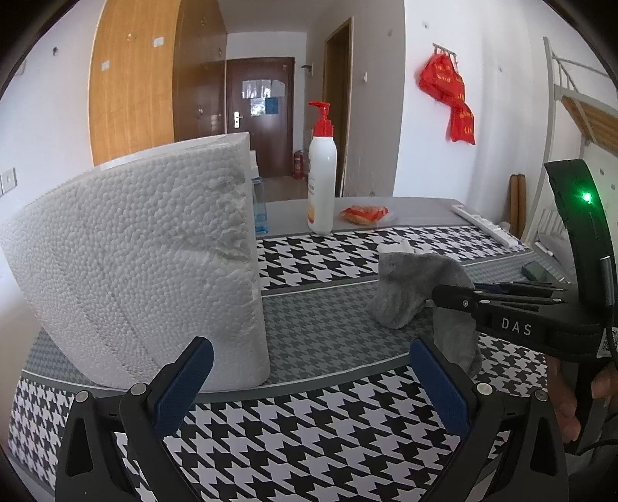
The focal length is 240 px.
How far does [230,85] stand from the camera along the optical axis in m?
2.580

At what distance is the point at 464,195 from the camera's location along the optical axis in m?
1.462

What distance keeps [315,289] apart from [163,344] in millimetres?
171

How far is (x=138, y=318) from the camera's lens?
3.85 inches

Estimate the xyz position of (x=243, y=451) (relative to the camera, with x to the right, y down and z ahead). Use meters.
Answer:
(-0.044, 0.119, 0.116)

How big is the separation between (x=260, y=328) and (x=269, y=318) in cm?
8.9

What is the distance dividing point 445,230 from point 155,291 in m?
0.458

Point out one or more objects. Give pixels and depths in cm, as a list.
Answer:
- white foam block [143, 262]: 8.3 cm

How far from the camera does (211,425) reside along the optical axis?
0.129 meters

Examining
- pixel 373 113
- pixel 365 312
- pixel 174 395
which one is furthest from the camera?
pixel 373 113

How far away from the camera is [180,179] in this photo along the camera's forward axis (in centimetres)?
7.0

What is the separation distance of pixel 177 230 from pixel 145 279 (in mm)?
30

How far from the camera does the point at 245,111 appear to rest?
288.7 centimetres

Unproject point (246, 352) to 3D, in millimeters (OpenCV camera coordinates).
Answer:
(-37, 49, 130)

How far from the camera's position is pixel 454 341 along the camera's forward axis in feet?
0.545

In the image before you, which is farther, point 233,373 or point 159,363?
point 233,373

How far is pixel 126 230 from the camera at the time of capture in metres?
0.073

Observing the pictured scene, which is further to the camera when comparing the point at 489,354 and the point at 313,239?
the point at 313,239
